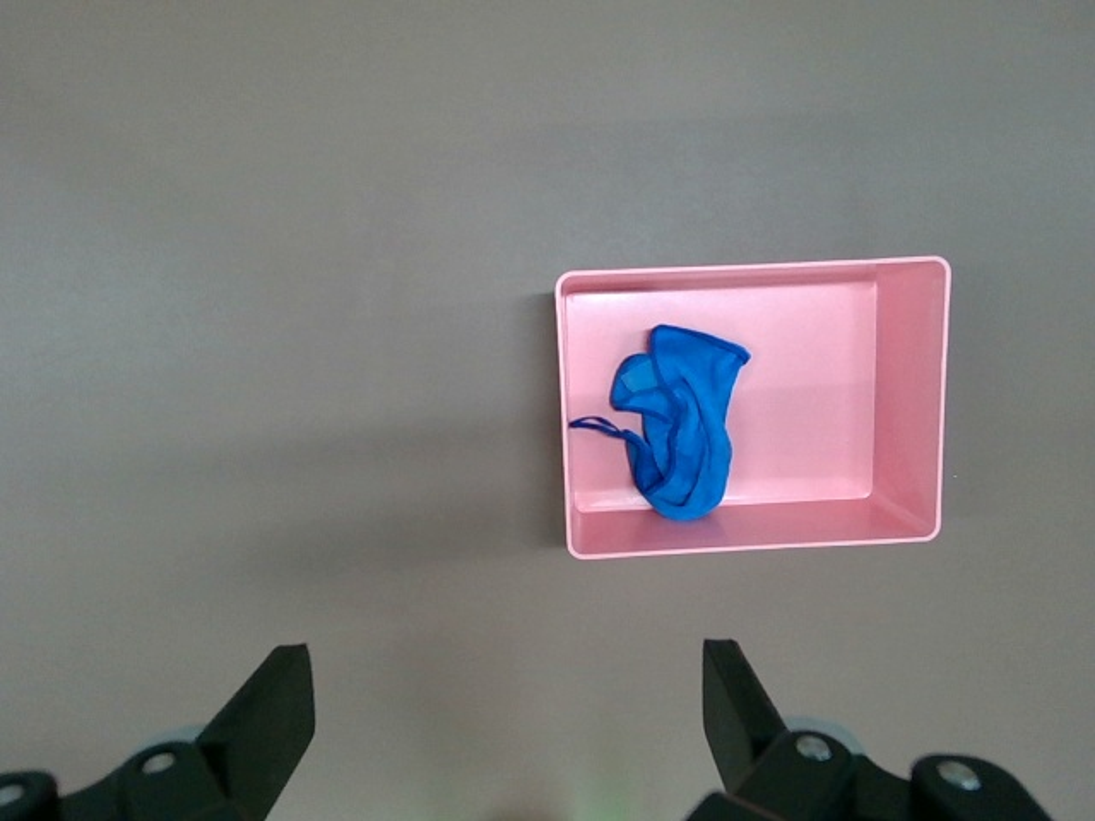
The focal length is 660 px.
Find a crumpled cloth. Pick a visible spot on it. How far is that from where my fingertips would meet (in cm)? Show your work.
Where the fingertips would meet: pixel (507, 654), depth ≈ 16.4 cm
Crumpled cloth: pixel (685, 430), depth ≈ 62.2 cm
Forward = object depth - fingertip depth = 62.2 - 16.4 = 45.8 cm
Right of the fingertips ≈ 13.6 cm
Down from the fingertips ≈ -4.4 cm
Distance = √(forward² + right² + down²) = √(45.8² + 13.6² + (-4.4)²) = 48.0 cm
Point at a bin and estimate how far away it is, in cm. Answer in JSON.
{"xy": [907, 394], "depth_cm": 60.1}
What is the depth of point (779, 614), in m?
0.679
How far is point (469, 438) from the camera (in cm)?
65.0
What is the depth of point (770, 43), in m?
0.599
